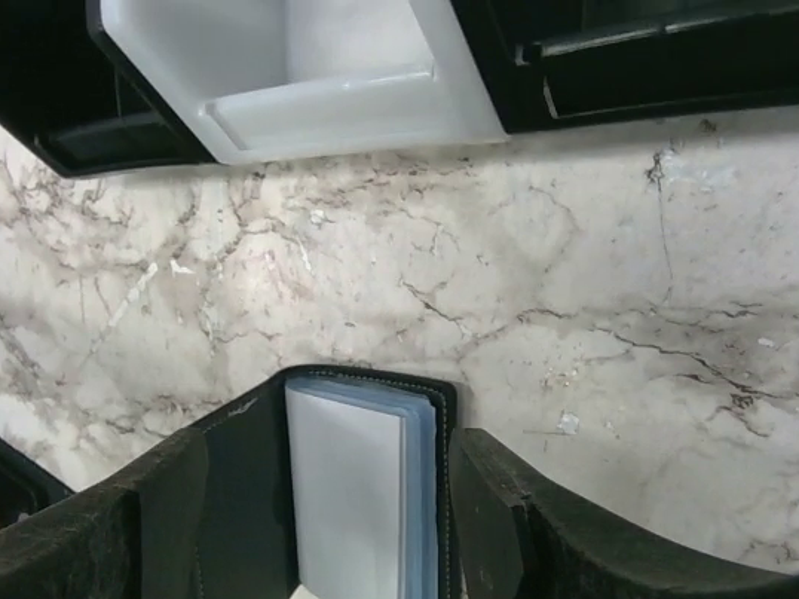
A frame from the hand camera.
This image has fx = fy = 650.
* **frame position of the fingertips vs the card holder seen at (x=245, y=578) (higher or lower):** Higher.
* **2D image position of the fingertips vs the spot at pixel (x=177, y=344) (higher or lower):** Lower.
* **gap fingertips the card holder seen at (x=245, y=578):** 11.9 cm.
